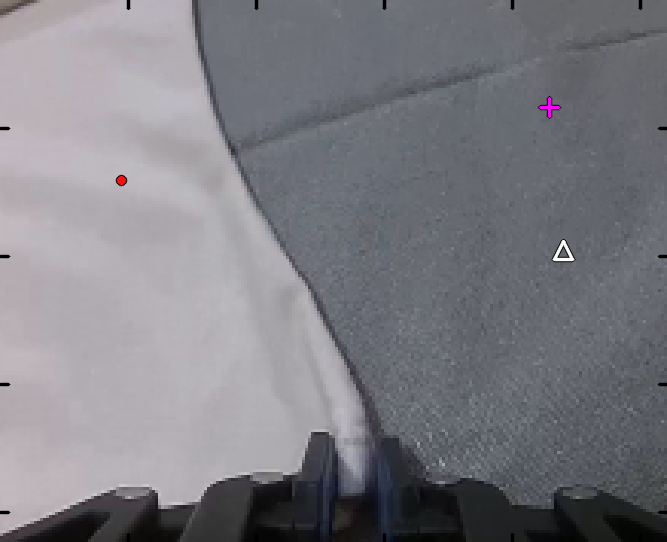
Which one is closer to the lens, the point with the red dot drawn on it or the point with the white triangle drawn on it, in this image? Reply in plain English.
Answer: The point with the white triangle drawn on it is closer to the camera.
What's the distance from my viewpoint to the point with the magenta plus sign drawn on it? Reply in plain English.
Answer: Maybe 0.215 m.
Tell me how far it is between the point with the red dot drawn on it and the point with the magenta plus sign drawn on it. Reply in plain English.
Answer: Straight line: 0.162 m.
